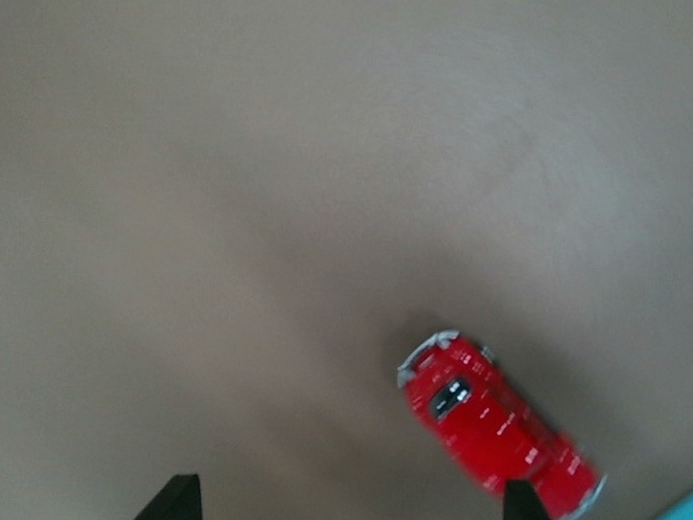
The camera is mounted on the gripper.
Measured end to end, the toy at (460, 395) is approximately 0.107 meters.
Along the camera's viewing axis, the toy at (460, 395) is 0.229 meters out.
